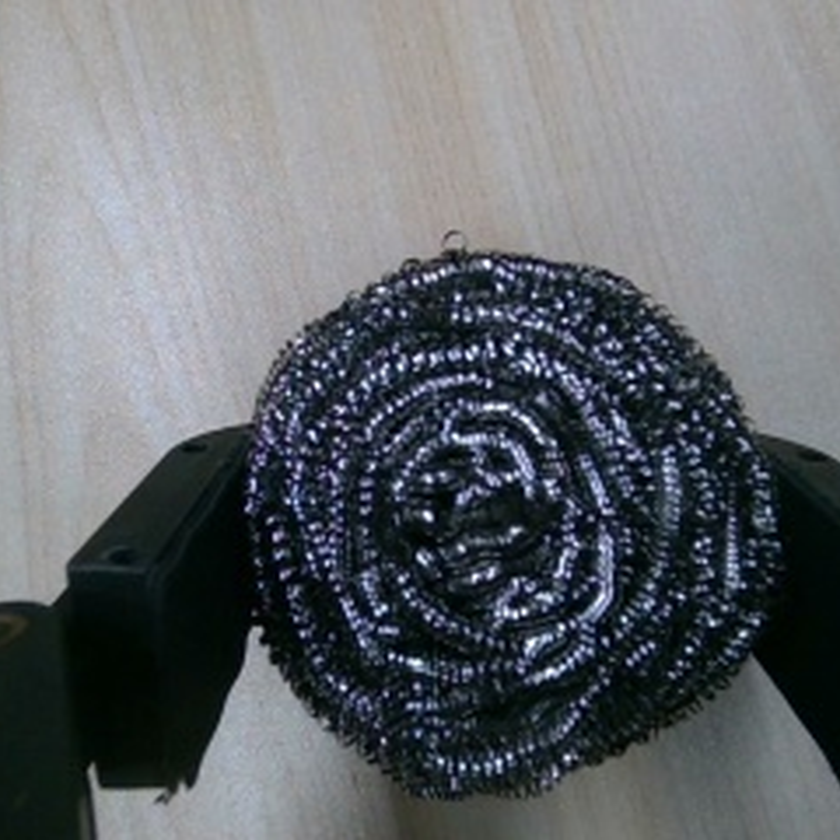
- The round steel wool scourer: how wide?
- around 0.049 meters
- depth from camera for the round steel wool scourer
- around 0.066 meters
